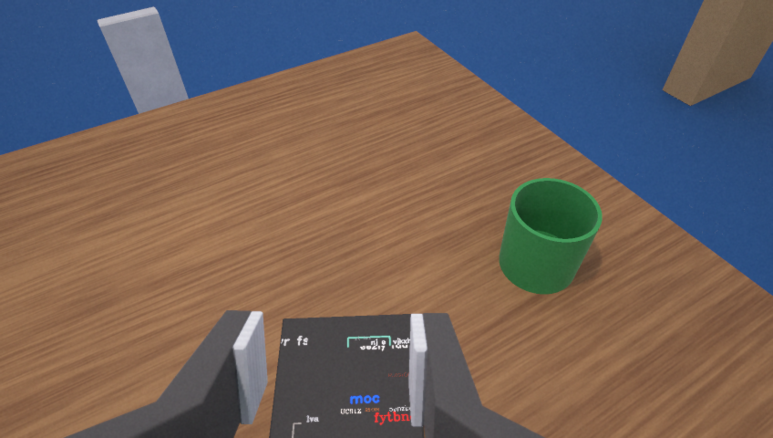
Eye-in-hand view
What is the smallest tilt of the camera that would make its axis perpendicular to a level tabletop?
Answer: 43 degrees
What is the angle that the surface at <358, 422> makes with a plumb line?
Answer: 90 degrees
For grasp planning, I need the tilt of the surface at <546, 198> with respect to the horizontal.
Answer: 89 degrees
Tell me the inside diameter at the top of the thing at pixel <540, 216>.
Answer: 4.9 cm
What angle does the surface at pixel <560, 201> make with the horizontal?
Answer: 89 degrees
